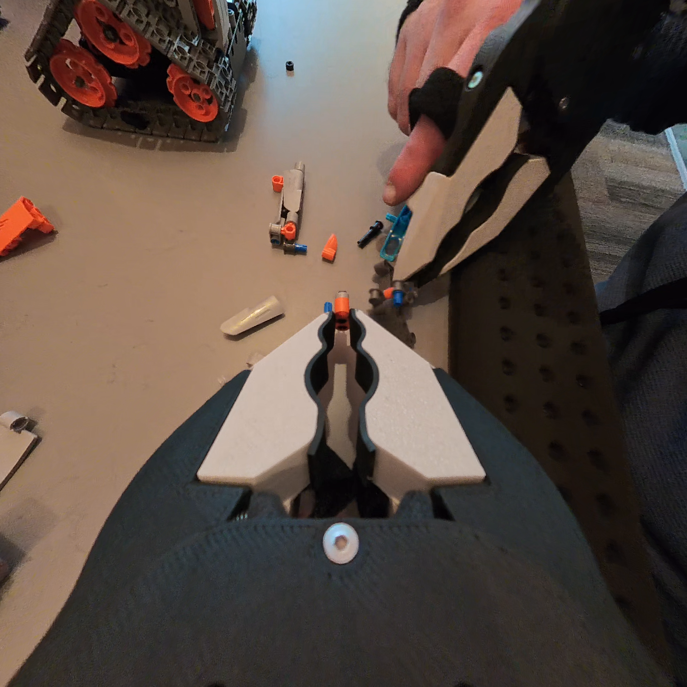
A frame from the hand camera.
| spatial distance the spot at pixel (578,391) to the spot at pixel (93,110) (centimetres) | 39.5 |
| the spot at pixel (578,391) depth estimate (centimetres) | 16.8 |
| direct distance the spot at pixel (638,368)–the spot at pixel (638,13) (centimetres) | 19.0 |
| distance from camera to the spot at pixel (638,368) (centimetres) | 19.6 |
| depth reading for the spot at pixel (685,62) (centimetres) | 21.2 |
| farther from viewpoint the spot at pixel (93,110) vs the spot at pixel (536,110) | spot at pixel (93,110) |
